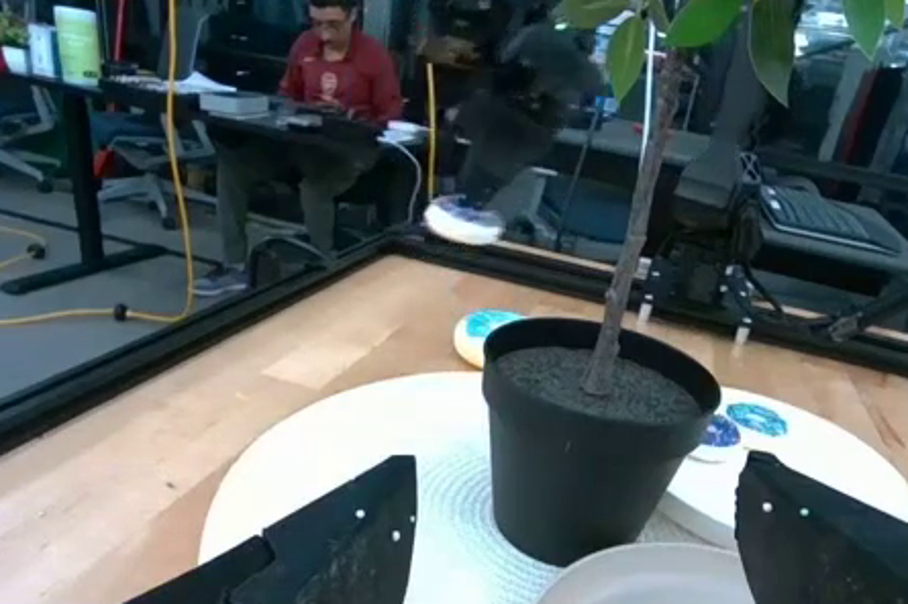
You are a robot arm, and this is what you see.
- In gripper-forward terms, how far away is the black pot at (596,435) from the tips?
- 0.166 m
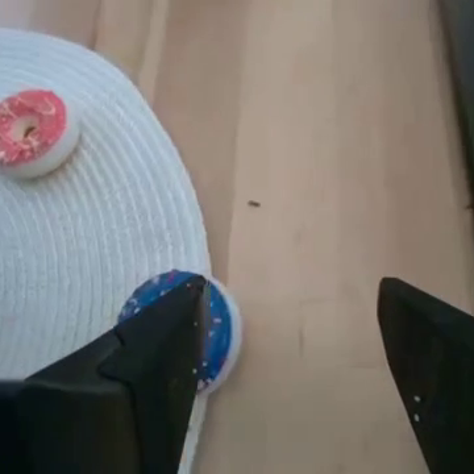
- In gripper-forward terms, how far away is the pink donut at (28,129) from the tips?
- 0.114 m
